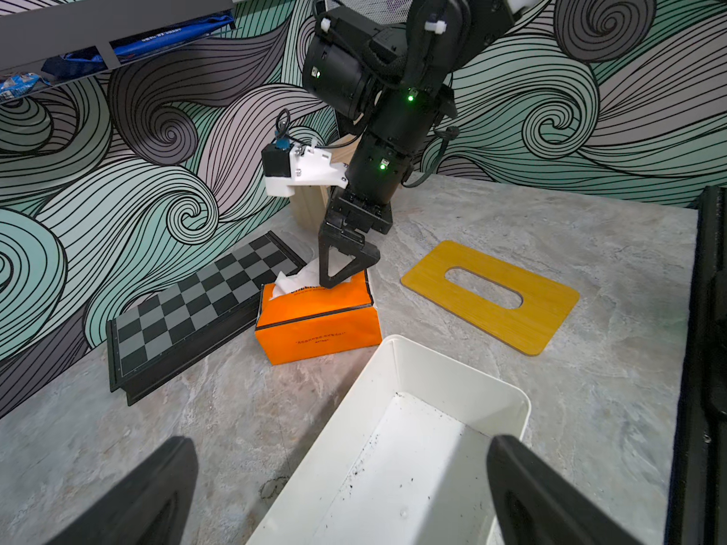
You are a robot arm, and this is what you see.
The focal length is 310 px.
Can you tell me how I should move the hand, sideways, vertically and forward or back, to get to the box at pixel column 389, row 479? Reply in plain English. To land the fingertips on the box at pixel column 389, row 479, translate the gripper 4.8 cm right, 21.2 cm down and 12.1 cm forward.
What's the forward offset of the orange pack at pixel column 314, row 322 from the fingertips along the tool axis? Reply in plain English. The fingertips would draw level with the orange pack at pixel column 314, row 322 after a forward move of 25.5 cm.
Could you work out how far sideways the hand needs to shift to line up with the orange pack at pixel column 314, row 322? Reply in plain English. The off-center distance of the orange pack at pixel column 314, row 322 from the gripper centerline is 3.3 cm left.
